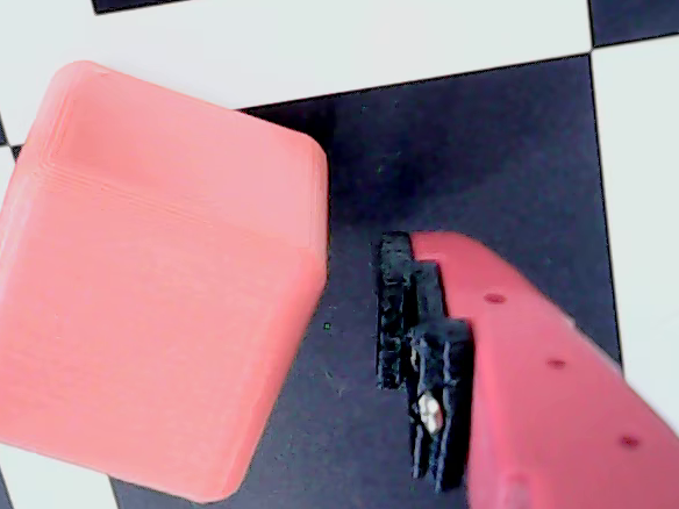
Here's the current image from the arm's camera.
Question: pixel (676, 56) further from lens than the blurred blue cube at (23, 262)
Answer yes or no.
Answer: This photo doesn't show any blurred blue cube.

